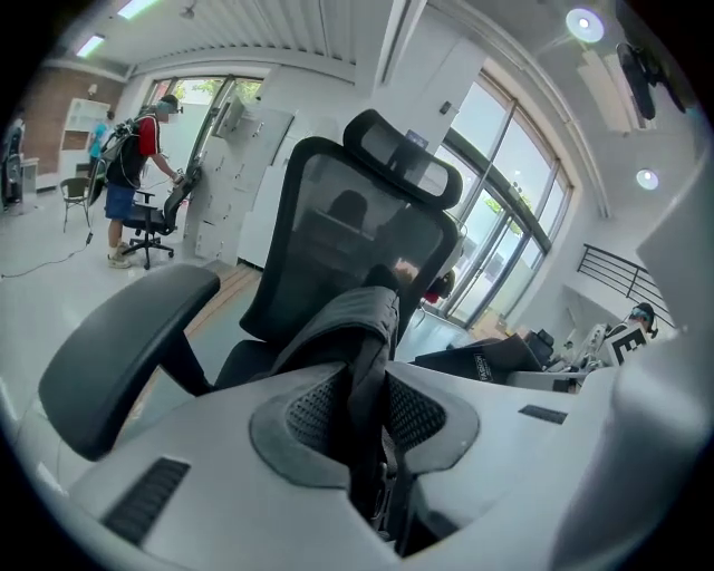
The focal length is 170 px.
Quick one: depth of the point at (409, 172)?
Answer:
41.6 cm or so.
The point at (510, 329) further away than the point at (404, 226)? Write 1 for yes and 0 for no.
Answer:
1
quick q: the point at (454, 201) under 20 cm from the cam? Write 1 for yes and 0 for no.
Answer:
0
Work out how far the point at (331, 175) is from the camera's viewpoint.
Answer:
38.0 cm.
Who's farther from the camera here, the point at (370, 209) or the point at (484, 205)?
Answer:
That's the point at (484, 205).
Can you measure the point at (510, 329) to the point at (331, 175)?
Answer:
That's roughly 444.3 cm.
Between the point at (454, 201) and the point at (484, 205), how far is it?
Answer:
Straight line: 281.0 cm.
